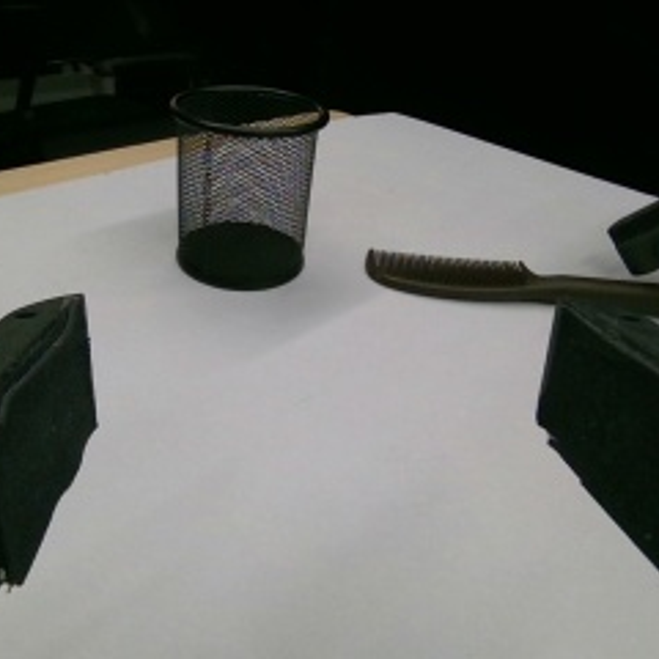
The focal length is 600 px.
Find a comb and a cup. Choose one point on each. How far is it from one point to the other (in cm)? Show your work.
Comb: pixel (476, 281), depth ≈ 37.5 cm
Cup: pixel (226, 207), depth ≈ 33.3 cm
Difference in the image plane ≈ 15.9 cm
Depth difference = 37.5 − 33.3 = 4.2 cm
Straight-line distance = √(difference in the image plane² + depth difference²) = √(15.9² + 4.2²) = 16.4 cm
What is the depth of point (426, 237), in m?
0.446
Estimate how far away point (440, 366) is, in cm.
31.8
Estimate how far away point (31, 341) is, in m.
0.079
